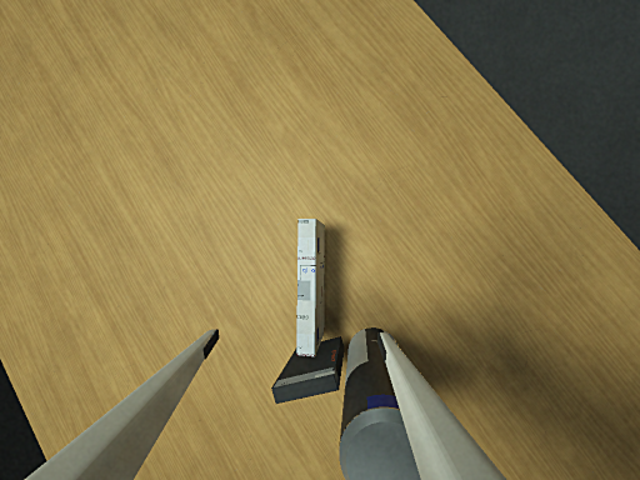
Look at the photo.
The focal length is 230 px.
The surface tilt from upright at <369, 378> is 0°.
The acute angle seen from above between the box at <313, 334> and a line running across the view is 90°.
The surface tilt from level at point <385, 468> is 0°.
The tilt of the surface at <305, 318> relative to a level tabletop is 0°.
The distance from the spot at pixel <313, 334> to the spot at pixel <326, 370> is 3.0 cm.
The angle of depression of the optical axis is 81°.
